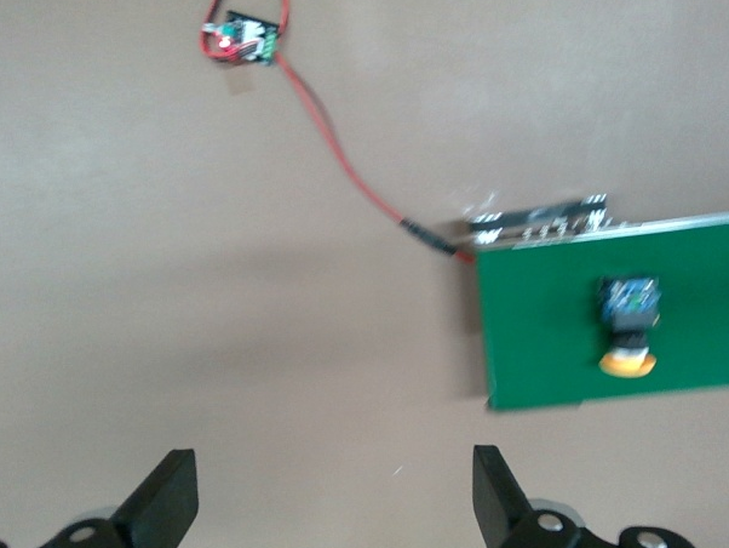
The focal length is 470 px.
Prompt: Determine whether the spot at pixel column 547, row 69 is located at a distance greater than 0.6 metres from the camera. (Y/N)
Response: N

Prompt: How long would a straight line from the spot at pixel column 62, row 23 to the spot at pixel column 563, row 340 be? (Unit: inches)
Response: Approximately 21.0 inches

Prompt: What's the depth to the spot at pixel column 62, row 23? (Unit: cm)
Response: Approximately 43.2 centimetres

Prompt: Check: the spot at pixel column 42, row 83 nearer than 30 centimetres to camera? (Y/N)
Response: N

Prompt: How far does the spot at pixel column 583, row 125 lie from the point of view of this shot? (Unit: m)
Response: Approximately 0.428 metres

